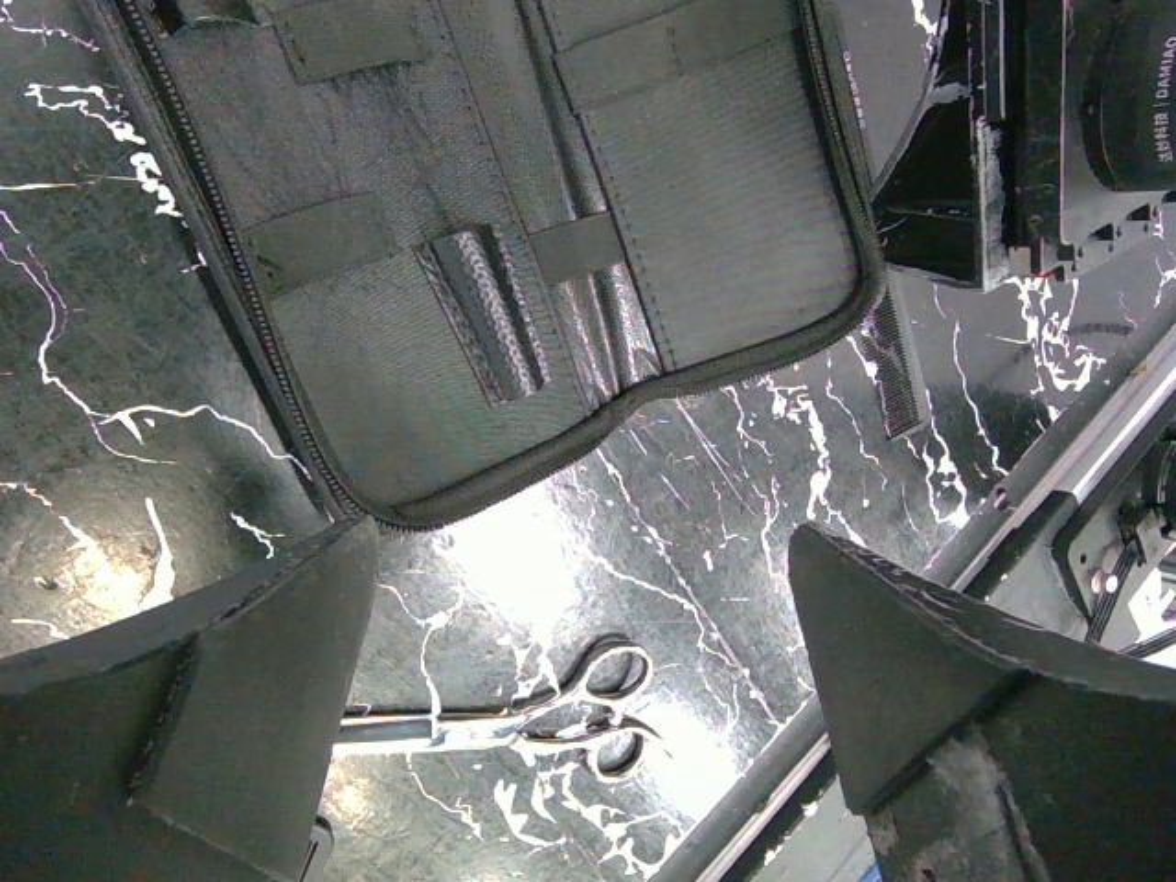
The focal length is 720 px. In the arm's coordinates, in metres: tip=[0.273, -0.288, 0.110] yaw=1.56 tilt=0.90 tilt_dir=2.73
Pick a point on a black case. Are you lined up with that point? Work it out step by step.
Black case: pixel (491, 225)
Where the gripper would land if it went straight down: (470, 494)
Gap right in the picture ≈ 0.009 m
Gap up in the picture ≈ 0.084 m
Picture right, in the arm's axes = (cos(yaw), sin(yaw)) = (cos(1.56), sin(1.56)) = (0.011, 1.000)
Picture up, in the arm's axes = (-sin(yaw), cos(yaw)) = (-1.000, 0.011)
Move = gap right × picture right + gap up × picture up = 0.009 × (0.011, 1.000) + 0.084 × (-1.000, 0.011) = (-0.084, 0.010) m
New position = tip + move = (0.273, -0.288) + (-0.084, 0.010) = (0.189, -0.278) m
Distance to move = √((-0.084)² + 0.010²) = 0.085 m
Lined up (within 0.02 m)? 0.085 ≥ 0.02, so no
